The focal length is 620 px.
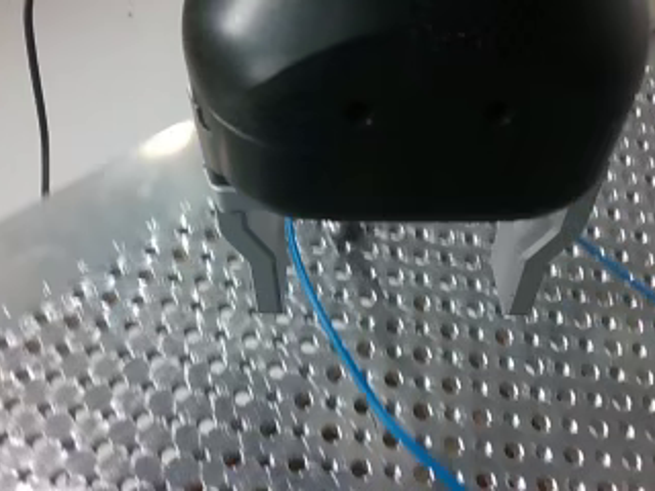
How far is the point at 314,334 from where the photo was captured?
30.9 centimetres

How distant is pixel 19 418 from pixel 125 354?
5.1cm

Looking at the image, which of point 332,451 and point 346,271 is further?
point 346,271

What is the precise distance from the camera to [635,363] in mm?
312

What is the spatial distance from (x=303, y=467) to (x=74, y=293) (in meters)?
0.141

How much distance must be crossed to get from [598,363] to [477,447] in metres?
0.080

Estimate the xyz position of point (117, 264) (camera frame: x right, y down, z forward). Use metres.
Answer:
(-0.107, 0.010, 0.321)

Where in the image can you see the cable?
(338, 348)

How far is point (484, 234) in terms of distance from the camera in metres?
0.347

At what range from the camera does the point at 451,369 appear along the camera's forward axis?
0.996 feet

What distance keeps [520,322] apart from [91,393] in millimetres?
213

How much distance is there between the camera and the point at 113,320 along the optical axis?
30.6 centimetres

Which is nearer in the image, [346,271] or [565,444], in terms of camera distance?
[565,444]

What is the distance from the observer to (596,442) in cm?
28.9

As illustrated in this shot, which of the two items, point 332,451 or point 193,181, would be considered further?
point 193,181

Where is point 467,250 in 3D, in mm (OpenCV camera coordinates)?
(77, 3, 341)

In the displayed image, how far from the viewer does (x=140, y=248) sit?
0.327 m

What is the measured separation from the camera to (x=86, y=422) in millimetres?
280
